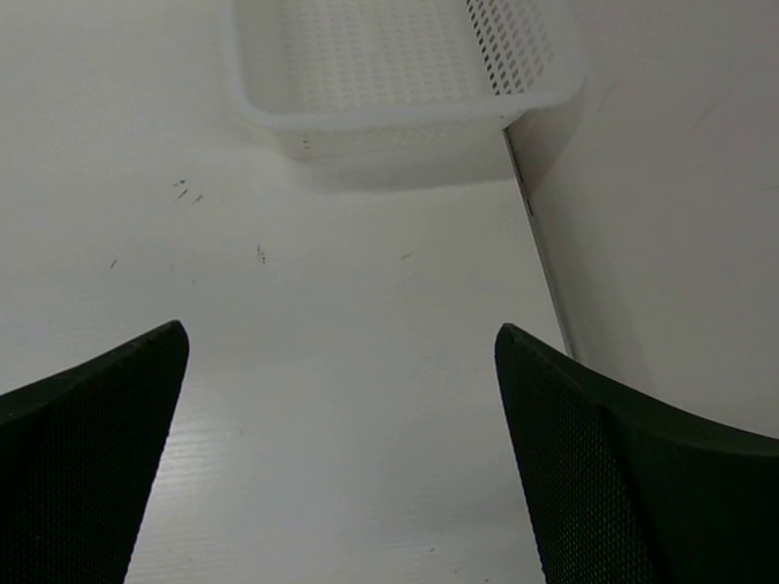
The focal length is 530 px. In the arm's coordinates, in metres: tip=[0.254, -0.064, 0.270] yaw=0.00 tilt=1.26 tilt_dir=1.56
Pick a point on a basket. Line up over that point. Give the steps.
Basket: pixel (365, 49)
Spot straight below the gripper: (336, 426)
Offset right in the image ≈ 0.018 m
Offset up in the image ≈ 0.346 m
Image right, in the arm's axes = (cos(yaw), sin(yaw)) = (cos(0.00), sin(0.00)) = (1.000, 0.000)
Image up, in the arm's axes = (-sin(yaw), cos(yaw)) = (0.000, 1.000)
Move = offset right × image right + offset up × image up = 0.018 × (1.000, 0.000) + 0.346 × (0.000, 1.000) = (0.018, 0.346) m
Goal = tip + move = (0.254, -0.064) + (0.018, 0.346) = (0.272, 0.282) m
Length of the move = √(0.018² + 0.346²) = 0.346 m
Lined up before moving (within 0.02 m)? 0.346 ≥ 0.02, so no
